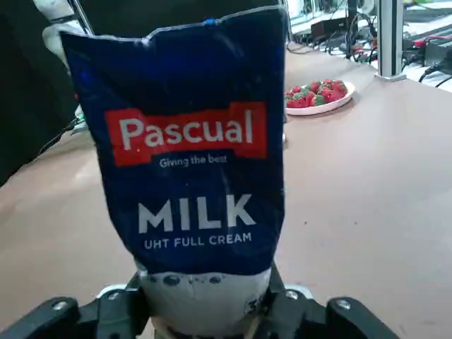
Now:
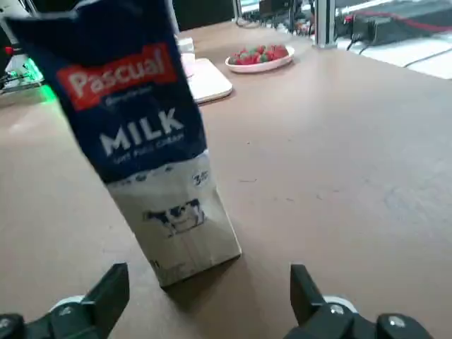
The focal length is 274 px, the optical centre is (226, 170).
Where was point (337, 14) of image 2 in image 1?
[404, 37]
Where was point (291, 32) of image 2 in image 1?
[348, 58]
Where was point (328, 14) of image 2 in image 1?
[394, 42]
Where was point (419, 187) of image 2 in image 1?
out of view
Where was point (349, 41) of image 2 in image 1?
[421, 69]
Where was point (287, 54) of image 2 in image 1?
[346, 93]
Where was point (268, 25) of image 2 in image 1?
[322, 49]
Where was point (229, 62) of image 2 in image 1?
hidden
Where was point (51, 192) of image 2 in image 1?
[100, 267]
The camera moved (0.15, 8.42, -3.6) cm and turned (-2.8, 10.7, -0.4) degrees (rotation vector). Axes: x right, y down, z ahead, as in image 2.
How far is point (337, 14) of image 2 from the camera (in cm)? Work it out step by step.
In image 1: (404, 37)
Lens distortion: small
Corrected for the turn = (404, 37) rotated by (2.8, -10.7, 0.4) degrees = (342, 35)
Shift in y = 35 - 14 = 21 px
Pixels from centre = 35 - 170 = -135 px
Depth = (focal length * move down - pixels from centre * move ahead) / shift = (274 * 8.42 - (-135) * (-3.6)) / 21 = (2307.08 - 486) / 21 = 1821.08 / 21 = 86.7 cm
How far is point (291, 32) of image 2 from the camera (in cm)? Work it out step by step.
In image 1: (348, 58)
Lens distortion: small
Corrected for the turn = (348, 58) rotated by (2.8, -10.7, 0.4) degrees = (293, 50)
Shift in y = 50 - 32 = 18 px
Pixels from centre = 50 - 170 = -120 px
Depth = (focal length * move down - pixels from centre * move ahead) / shift = (274 * 8.42 - (-120) * (-3.6)) / 18 = (2307.08 - 432) / 18 = 1875.08 / 18 = 104.2 cm
